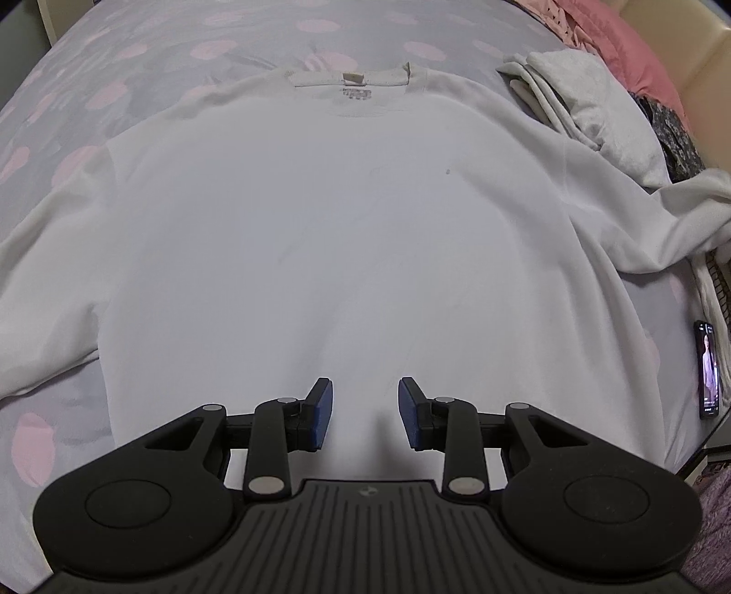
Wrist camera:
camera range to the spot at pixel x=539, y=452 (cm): 6.6
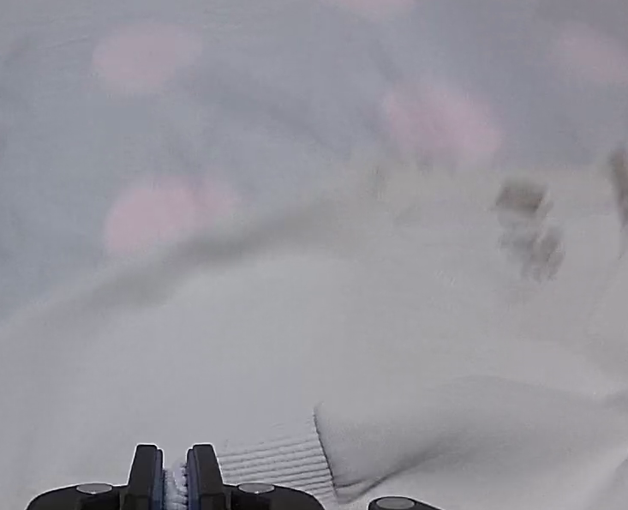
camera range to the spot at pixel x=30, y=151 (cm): 32.5
